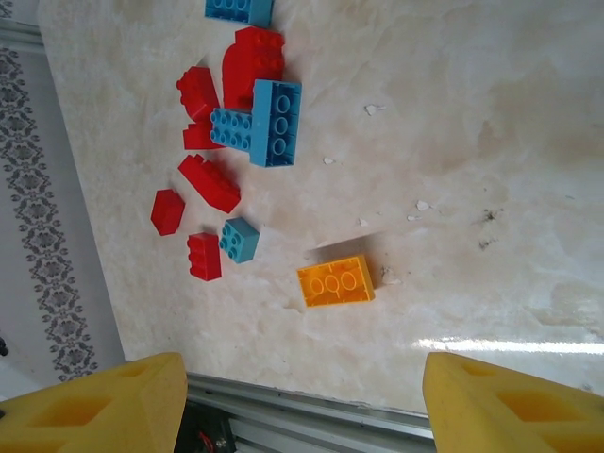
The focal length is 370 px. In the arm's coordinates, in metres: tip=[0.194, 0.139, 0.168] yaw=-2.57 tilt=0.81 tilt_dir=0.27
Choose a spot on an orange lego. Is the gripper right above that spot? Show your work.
Orange lego: pixel (343, 280)
Where the gripper would land: (508, 247)
Error right in the picture ~ -0.098 m
Error up in the picture ~ -0.039 m
Picture right, in the arm's axes = (cos(yaw), sin(yaw)) = (cos(-2.57), sin(-2.57)) = (-0.841, -0.541)
Picture up, in the arm's axes = (-sin(yaw), cos(yaw)) = (0.541, -0.841)
Move = error right * picture right + error up * picture up = -0.098 * (-0.841, -0.541) + (-0.039) * (0.541, -0.841) = (0.061, 0.086) m
Goal = tip + move = (0.194, 0.139) + (0.061, 0.086) = (0.255, 0.225) m
Length of the move = sqrt(0.061**2 + 0.086**2) = 0.105 m
Lined up (within 0.02 m)? 0.105 >= 0.02, so no
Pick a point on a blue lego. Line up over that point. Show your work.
Blue lego: pixel (240, 238)
Where the gripper would land: (508, 247)
Error right in the picture ~ -0.220 m
Error up in the picture ~ -0.030 m (measured parallel to the ground, though from here the point appears above the landing spot)
Picture right, in the arm's axes = (cos(yaw), sin(yaw)) = (cos(-2.57), sin(-2.57)) = (-0.841, -0.541)
Picture up, in the arm's axes = (-sin(yaw), cos(yaw)) = (0.541, -0.841)
Move = error right * picture right + error up * picture up = -0.220 * (-0.841, -0.541) + (-0.030) * (0.541, -0.841) = (0.169, 0.144) m
Goal = tip + move = (0.194, 0.139) + (0.169, 0.144) = (0.363, 0.283) m
Length of the move = sqrt(0.169**2 + 0.144**2) = 0.222 m
Lined up to begin with (within 0.02 m)? 0.222 >= 0.02, so no
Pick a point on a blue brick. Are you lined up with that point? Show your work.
Blue brick: pixel (276, 112)
Where the gripper would land: (508, 247)
Error right in the picture ~ -0.163 m
Error up in the picture ~ 0.079 m
Picture right, in the arm's axes = (cos(yaw), sin(yaw)) = (cos(-2.57), sin(-2.57)) = (-0.841, -0.541)
Picture up, in the arm's axes = (-sin(yaw), cos(yaw)) = (0.541, -0.841)
Move = error right * picture right + error up * picture up = -0.163 * (-0.841, -0.541) + 0.079 * (0.541, -0.841) = (0.180, 0.022) m
Goal = tip + move = (0.194, 0.139) + (0.180, 0.022) = (0.374, 0.161) m
Length of the move = sqrt(0.180**2 + 0.022**2) = 0.181 m
Lined up (within 0.02 m)? 0.181 >= 0.02, so no
